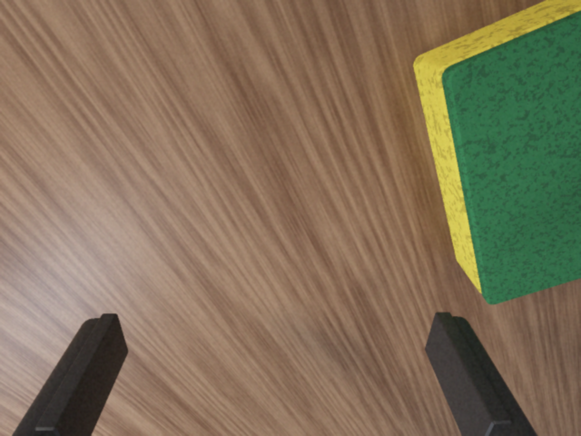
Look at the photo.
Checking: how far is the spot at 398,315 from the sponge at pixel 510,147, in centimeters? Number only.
11.6

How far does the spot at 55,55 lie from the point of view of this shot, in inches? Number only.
5.1

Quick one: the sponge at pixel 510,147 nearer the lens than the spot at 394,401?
yes

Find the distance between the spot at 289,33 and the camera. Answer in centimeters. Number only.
13.0

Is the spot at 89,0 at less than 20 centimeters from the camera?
yes

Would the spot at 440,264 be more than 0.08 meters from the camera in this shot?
yes

